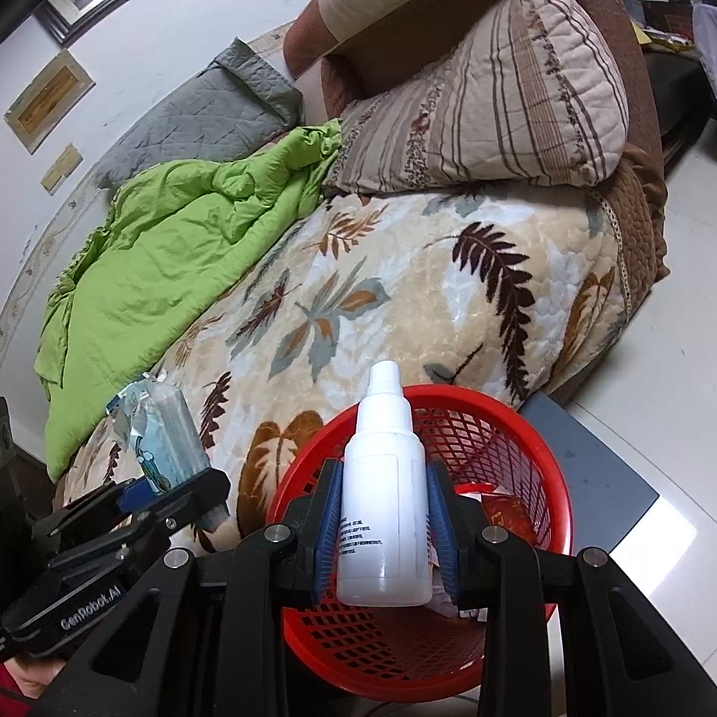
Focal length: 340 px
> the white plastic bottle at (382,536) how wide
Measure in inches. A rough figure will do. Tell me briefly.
The physical width of the white plastic bottle at (382,536) comes out to 1 in.
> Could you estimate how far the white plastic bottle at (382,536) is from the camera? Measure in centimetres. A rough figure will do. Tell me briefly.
The z-distance from the camera to the white plastic bottle at (382,536) is 9 cm.
